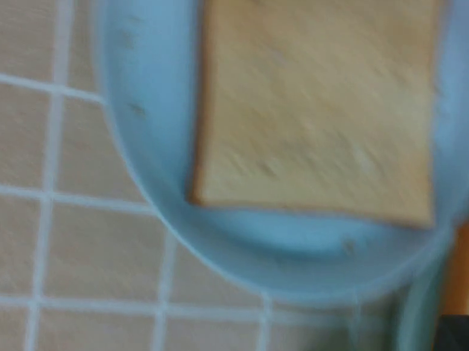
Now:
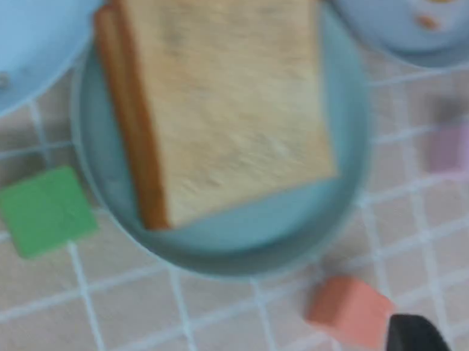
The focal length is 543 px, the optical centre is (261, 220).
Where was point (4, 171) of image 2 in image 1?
[308, 333]
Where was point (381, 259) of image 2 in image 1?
out of view
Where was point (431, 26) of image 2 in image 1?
out of view
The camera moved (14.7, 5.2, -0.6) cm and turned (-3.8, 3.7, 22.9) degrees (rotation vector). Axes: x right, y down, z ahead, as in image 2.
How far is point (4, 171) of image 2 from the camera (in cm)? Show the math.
Match in image 1: (308, 333)
Lens distortion: small
With the camera's turn undone = (308, 333) rotated by (3.8, -3.7, -22.9) degrees = (306, 276)
Parallax in x = 306 − 4 = 302 px
Pixels from centre = 306 − 261 = 45 px
Depth = (focal length × move right − pixels from centre × move ahead) ÷ parallax = (543 × 14.7 − 45 × (-0.6)) ÷ 302 = (7982.1 − (-27)) ÷ 302 = 8009.1 ÷ 302 = 26.5 cm
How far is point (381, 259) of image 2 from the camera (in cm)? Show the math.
Match in image 1: out of view, so can't triangulate
Estimated depth ≈ 38.0 cm
